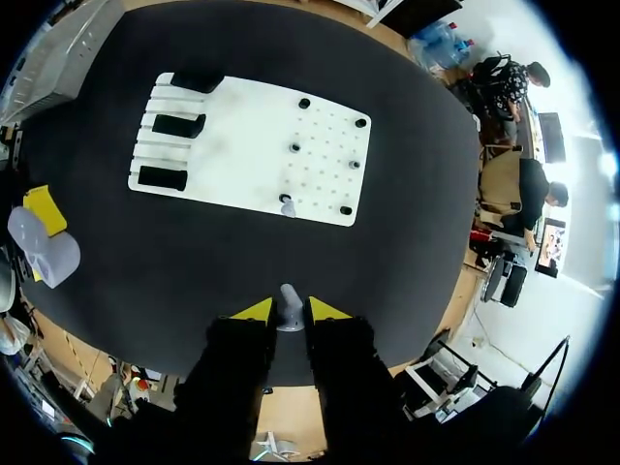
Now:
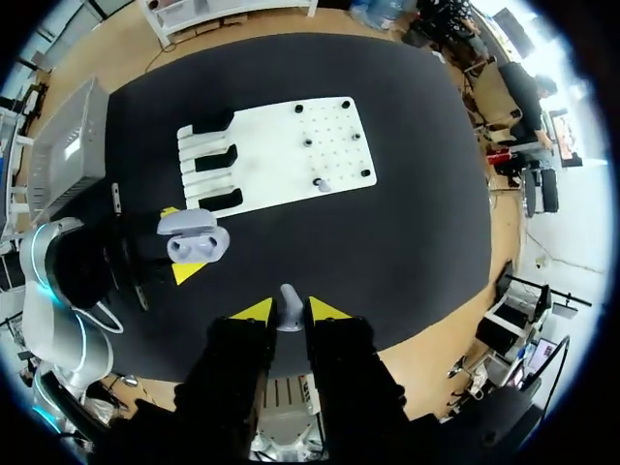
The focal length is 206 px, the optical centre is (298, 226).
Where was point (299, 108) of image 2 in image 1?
[305, 103]
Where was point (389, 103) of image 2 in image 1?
[407, 143]
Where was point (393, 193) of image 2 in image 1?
[366, 243]
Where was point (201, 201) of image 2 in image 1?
[142, 168]
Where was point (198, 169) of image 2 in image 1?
[155, 127]
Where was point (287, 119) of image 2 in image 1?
[284, 110]
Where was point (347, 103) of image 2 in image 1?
[363, 122]
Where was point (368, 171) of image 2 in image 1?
[349, 210]
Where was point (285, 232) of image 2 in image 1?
[224, 242]
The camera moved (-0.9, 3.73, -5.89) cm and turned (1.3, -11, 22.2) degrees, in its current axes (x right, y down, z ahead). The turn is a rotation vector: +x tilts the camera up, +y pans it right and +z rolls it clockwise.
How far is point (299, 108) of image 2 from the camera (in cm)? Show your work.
In image 1: (305, 103)
Lens distortion: too large to triangulate
Depth by eye ~ 27.4 cm
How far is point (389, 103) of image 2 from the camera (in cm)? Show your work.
In image 1: (407, 143)
Lens distortion: too large to triangulate
Depth by eye ~ 30.7 cm
